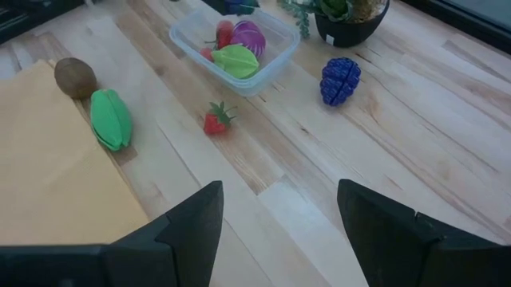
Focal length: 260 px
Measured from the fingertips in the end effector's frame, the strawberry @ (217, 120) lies 6.0 cm left, 3.1 cm down and 22.2 cm forward.
